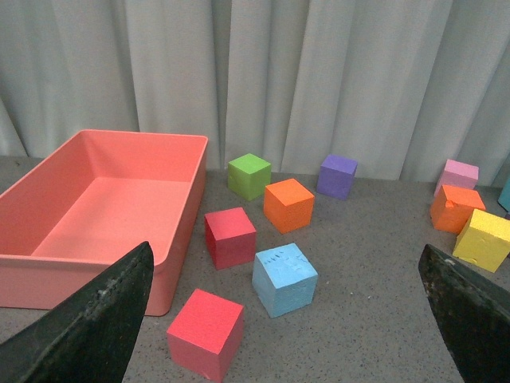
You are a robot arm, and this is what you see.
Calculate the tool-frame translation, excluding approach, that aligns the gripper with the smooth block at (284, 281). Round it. Right 1 inch, down 8 inches.
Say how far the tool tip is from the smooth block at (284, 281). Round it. Around 11 inches.
